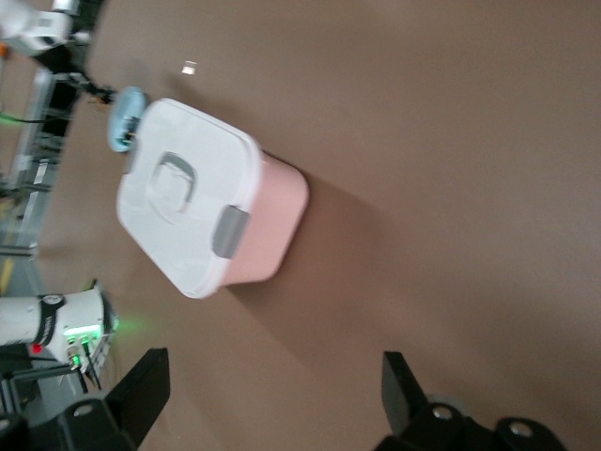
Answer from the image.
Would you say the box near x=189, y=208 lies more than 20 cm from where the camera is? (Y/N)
Y

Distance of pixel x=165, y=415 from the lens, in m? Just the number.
0.742

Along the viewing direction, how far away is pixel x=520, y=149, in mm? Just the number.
394

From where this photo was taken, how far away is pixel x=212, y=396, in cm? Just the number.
65.9

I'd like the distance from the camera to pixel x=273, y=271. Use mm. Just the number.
573

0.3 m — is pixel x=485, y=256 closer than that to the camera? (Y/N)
N

